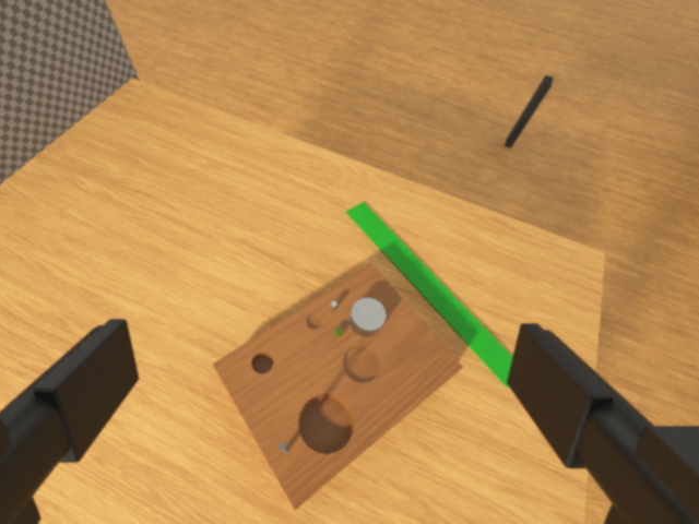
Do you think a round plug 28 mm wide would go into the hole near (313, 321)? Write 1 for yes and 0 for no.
0

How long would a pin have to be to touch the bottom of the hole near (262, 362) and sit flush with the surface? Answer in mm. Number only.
14

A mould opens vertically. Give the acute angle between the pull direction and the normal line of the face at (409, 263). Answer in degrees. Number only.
0

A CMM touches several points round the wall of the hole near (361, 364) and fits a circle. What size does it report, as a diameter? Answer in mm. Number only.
36

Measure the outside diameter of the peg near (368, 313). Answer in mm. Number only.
34

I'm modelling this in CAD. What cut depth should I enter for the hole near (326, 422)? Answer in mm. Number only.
19

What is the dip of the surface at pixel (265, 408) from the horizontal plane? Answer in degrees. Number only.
0

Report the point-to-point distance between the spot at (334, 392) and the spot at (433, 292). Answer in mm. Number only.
181

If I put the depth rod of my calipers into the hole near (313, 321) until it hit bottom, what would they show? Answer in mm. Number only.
4

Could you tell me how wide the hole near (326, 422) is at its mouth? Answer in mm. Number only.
50

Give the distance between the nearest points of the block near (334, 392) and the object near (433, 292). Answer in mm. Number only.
42

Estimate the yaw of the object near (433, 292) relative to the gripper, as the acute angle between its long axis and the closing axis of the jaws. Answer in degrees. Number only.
54

